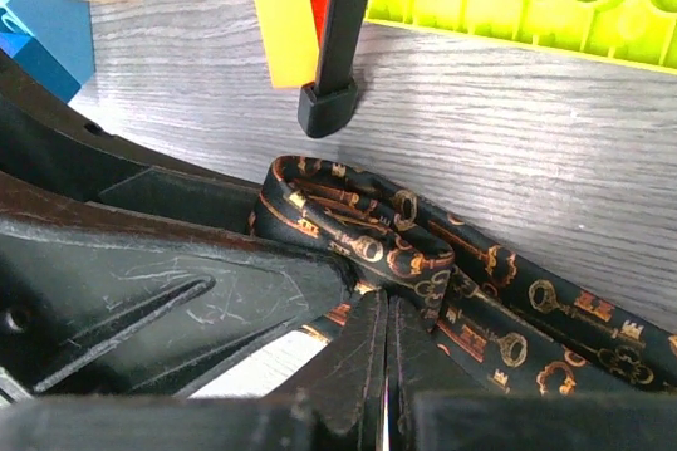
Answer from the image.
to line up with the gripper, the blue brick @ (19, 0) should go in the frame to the right.
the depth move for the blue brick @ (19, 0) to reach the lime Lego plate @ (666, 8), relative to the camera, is closer
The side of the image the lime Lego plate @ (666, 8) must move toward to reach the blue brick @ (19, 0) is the left.
